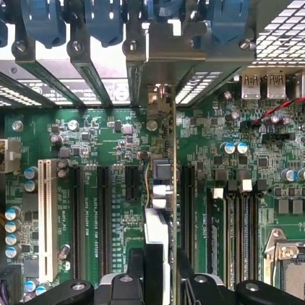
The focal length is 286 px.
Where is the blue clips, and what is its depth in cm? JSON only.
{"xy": [42, 11], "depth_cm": 8.8}
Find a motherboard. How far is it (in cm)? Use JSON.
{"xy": [92, 129], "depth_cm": 21.3}
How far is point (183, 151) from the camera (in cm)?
21.3
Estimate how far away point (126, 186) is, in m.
0.209
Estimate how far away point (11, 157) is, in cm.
19.4
